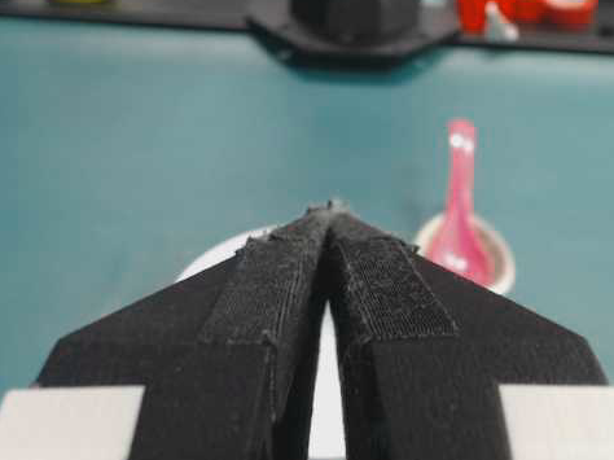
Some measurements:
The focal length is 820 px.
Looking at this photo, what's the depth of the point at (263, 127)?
The depth is 64.0 cm.

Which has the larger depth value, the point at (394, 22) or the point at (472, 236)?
It would be the point at (394, 22).

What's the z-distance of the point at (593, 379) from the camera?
Its depth is about 6.6 cm.

